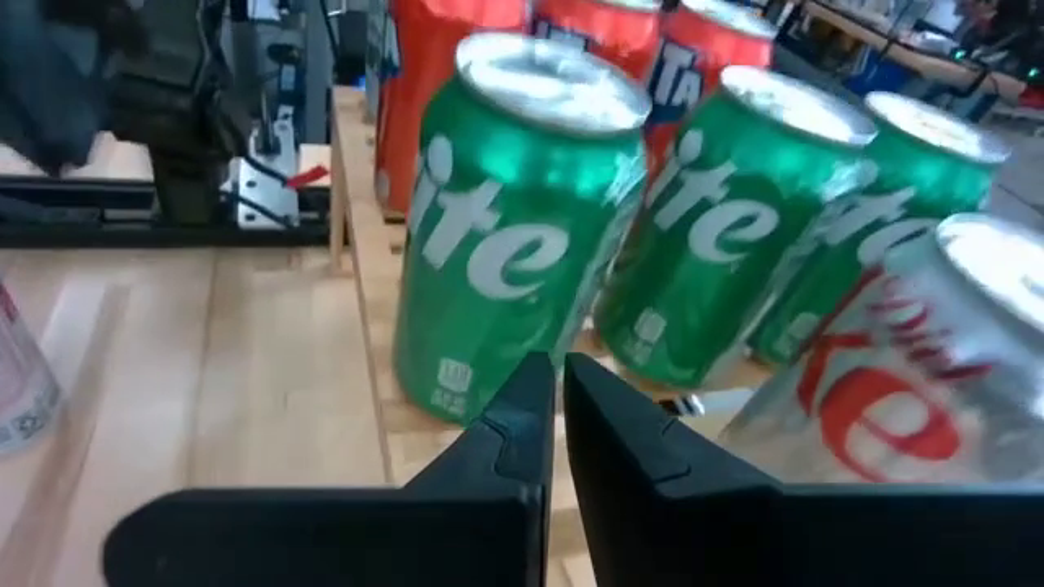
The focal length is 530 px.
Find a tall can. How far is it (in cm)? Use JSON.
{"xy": [530, 178], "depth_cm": 12.6}
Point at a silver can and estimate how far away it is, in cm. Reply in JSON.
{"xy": [30, 393], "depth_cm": 29.2}
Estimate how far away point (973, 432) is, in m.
0.112
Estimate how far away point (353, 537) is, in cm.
3.5
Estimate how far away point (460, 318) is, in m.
0.158
